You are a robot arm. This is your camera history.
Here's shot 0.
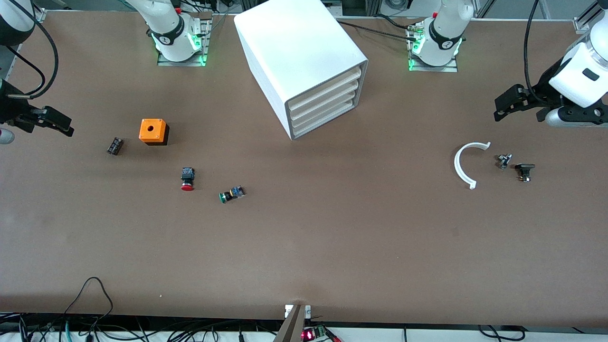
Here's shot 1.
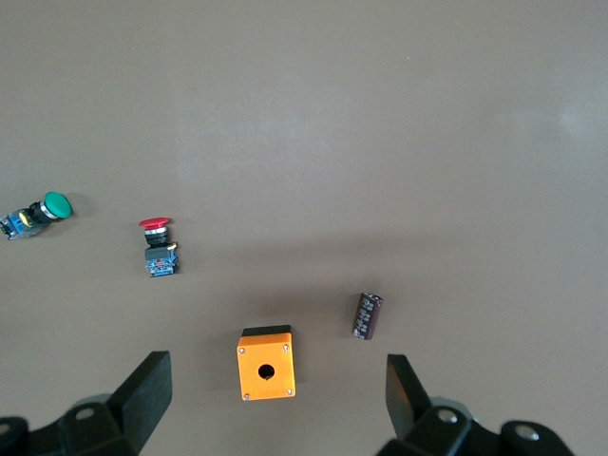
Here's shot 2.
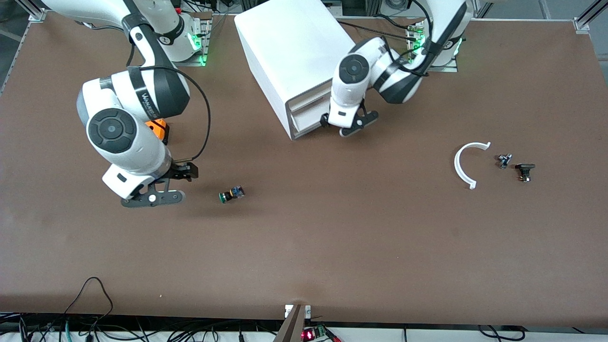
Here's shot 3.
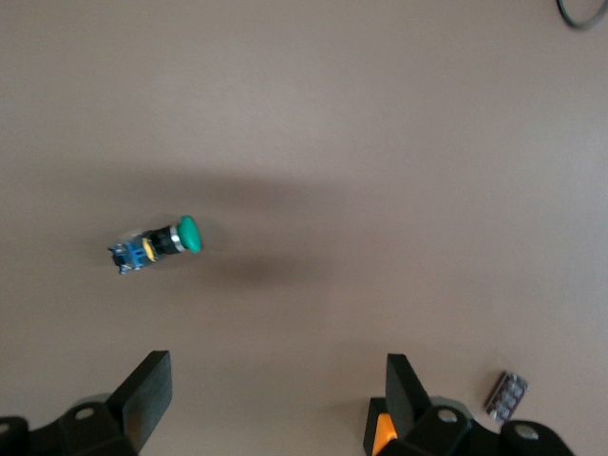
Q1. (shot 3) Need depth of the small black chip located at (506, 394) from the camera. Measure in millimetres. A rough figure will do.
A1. Approx. 476 mm.

